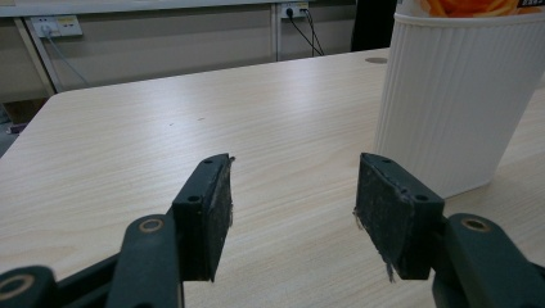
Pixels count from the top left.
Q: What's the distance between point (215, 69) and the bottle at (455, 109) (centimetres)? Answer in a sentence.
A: In the real scene, point (215, 69) and the bottle at (455, 109) are separated by 153cm, point to point.
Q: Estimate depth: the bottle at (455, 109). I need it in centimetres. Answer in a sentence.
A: Looking through the camera, the bottle at (455, 109) is about 16cm away.
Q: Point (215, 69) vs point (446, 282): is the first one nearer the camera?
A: nope
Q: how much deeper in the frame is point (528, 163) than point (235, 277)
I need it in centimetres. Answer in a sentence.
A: From the camera, point (528, 163) is more distant than point (235, 277) by 9cm.
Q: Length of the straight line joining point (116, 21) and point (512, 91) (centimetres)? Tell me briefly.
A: The distance of point (116, 21) from point (512, 91) is about 154cm.
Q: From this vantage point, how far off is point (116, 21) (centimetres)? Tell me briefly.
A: The camera sees point (116, 21) at a depth of 129cm.
